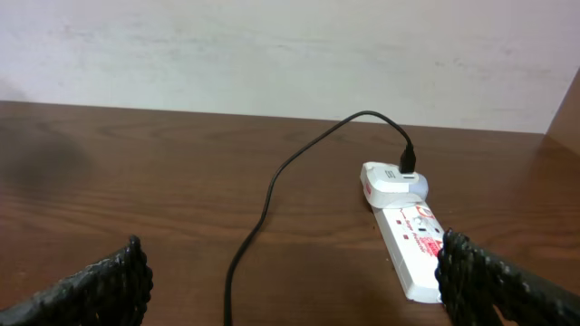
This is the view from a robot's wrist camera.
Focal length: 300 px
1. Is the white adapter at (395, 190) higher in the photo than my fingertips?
Yes.
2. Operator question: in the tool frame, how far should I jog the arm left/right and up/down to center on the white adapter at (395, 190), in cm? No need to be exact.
Right by 12 centimeters; down by 10 centimeters.
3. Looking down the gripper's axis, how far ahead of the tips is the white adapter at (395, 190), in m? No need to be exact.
0.22 meters.
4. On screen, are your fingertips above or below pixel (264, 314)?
Above.
